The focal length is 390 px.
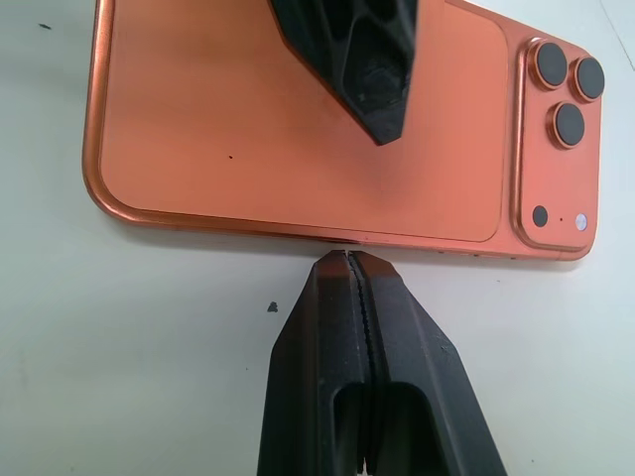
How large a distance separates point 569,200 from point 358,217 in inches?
3.18

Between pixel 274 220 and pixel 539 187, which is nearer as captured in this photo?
pixel 274 220

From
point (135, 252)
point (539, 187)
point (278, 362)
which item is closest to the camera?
point (278, 362)

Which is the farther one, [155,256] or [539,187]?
[539,187]

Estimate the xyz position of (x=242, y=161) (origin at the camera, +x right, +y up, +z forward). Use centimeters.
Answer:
(-1.6, 1.7, 8.7)

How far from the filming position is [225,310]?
91 mm

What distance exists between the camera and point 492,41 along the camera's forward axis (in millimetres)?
121

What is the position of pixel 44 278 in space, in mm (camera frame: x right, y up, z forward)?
(-55, -8, 79)

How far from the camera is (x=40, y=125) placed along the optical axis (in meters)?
0.081

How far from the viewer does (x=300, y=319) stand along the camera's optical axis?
2.68 inches

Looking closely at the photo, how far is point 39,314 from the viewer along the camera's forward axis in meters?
0.079

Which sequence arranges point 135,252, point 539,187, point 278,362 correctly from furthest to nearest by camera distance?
point 539,187
point 135,252
point 278,362

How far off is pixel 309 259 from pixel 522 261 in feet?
0.262

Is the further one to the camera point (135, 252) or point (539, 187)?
point (539, 187)

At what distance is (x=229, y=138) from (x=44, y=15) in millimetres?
48

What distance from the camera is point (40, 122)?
0.081 m

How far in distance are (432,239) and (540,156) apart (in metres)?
0.052

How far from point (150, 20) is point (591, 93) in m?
0.141

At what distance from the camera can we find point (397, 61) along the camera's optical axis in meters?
0.080

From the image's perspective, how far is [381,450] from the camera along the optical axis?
6.1cm

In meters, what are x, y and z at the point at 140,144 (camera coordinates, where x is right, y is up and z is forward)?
(-0.035, 0.019, 0.080)

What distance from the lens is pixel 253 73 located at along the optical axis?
0.289 feet
